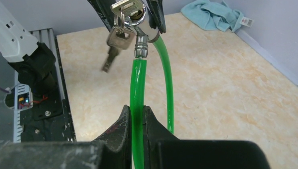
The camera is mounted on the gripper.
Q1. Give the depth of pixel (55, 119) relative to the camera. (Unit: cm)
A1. Looks like 44.1 centimetres.

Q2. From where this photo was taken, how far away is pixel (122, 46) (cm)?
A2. Roughly 12.7 centimetres from the viewpoint.

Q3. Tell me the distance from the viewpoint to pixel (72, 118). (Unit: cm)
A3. It's roughly 45.0 centimetres from the lens.

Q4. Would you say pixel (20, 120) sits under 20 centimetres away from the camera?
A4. No

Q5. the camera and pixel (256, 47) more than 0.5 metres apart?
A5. Yes

